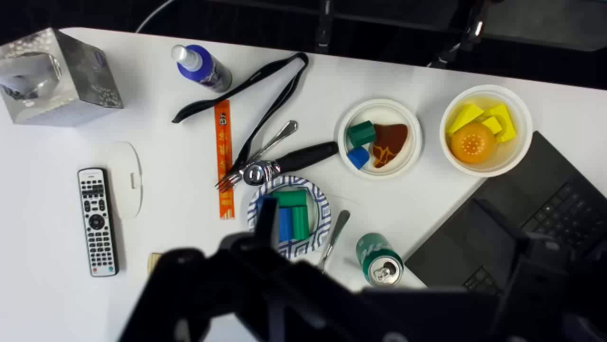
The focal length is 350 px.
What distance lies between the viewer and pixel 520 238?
127 mm

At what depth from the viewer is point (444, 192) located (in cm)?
65.7

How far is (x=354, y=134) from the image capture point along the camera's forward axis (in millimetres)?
620

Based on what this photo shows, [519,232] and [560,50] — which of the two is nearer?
[519,232]

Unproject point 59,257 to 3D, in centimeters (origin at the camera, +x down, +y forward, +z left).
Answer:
(16.6, 68.5, 48.4)

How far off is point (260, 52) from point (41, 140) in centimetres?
44.8

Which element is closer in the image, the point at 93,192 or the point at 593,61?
the point at 93,192

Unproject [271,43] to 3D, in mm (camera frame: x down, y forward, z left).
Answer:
(-535, 1443, 144)

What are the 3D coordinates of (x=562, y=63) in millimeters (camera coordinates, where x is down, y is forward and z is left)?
(-452, 1442, -1059)

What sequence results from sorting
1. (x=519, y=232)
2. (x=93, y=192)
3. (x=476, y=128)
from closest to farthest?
(x=519, y=232) → (x=476, y=128) → (x=93, y=192)

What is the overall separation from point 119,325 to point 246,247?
0.74m

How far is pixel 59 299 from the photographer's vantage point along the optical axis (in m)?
0.69

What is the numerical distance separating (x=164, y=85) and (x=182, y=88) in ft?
0.11

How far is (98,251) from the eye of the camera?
0.65 m

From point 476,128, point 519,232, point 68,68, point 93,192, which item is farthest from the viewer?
point 93,192

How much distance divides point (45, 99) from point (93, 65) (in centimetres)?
10.9

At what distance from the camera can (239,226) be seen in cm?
67.3

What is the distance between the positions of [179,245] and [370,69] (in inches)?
19.51

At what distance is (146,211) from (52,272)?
0.23 m

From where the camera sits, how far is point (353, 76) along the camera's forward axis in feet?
2.10

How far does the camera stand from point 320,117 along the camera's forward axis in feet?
2.13

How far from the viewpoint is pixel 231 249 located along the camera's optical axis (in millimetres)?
113
